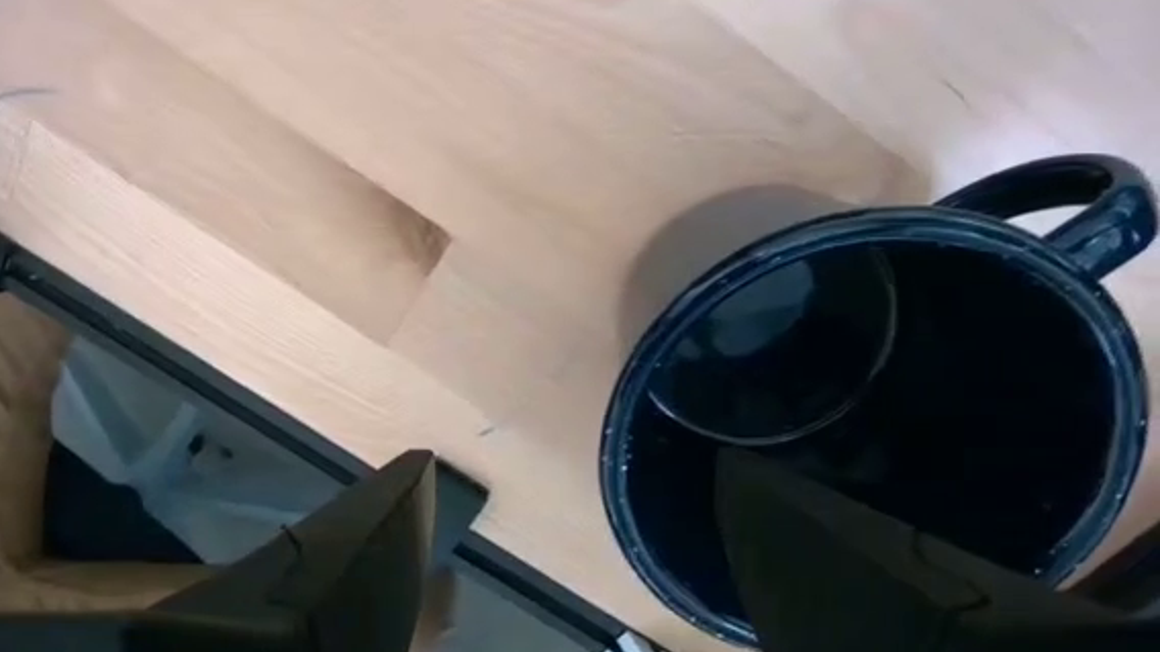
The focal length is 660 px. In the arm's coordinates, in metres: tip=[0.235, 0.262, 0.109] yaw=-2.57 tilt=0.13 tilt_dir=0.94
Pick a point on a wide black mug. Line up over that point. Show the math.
Wide black mug: at (875, 399)
Where the gripper would land: (586, 273)
Error right in the picture: about 0.091 m
Error up in the picture: about -0.032 m
Picture right, in the arm's axes = (cos(yaw), sin(yaw)) = (cos(-2.57), sin(-2.57)) = (-0.841, -0.541)
Picture up, in the arm's axes = (-sin(yaw), cos(yaw)) = (0.541, -0.841)
Move = error right * picture right + error up * picture up = 0.091 * (-0.841, -0.541) + (-0.032) * (0.541, -0.841) = (-0.094, -0.022) m
New position = tip + move = (0.235, 0.262) + (-0.094, -0.022) = (0.141, 0.240) m
Distance to move = sqrt((-0.094)^2 + (-0.022)^2) = 0.097 m
Lined up to begin with (within 0.02 m)? 0.097 >= 0.02, so no
